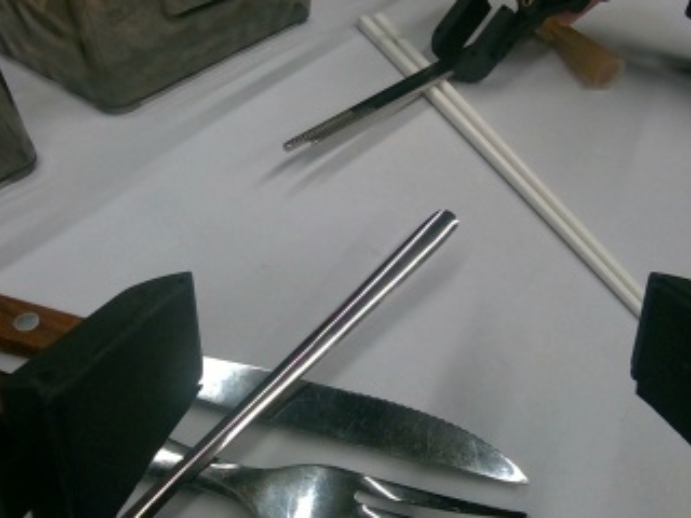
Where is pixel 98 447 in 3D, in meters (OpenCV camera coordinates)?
(-0.032, 0.025, 0.062)

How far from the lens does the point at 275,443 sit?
12.9cm

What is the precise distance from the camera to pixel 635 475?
135mm

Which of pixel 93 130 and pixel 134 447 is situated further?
pixel 93 130

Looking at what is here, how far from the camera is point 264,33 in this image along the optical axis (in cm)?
26.4

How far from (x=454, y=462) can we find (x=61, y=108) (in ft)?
0.693

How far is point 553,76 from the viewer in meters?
0.292

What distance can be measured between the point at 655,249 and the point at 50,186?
250 mm

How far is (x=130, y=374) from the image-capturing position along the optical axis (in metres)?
0.069

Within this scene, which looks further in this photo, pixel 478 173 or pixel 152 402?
pixel 478 173

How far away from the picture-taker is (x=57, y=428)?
2.20 inches

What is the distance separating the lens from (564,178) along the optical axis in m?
0.225

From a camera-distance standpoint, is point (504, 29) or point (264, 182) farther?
point (504, 29)

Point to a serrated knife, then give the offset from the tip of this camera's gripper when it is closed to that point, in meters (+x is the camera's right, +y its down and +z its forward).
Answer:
(381, 426), offset (-0.006, 0.040, 0.021)

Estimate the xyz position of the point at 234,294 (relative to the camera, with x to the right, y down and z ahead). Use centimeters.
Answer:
(-3.7, 1.2, 16.0)

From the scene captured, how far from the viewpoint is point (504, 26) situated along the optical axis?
0.807 ft

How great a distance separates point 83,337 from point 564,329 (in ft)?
0.506

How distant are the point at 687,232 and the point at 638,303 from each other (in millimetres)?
65

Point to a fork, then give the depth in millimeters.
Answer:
(327, 491), 121 millimeters
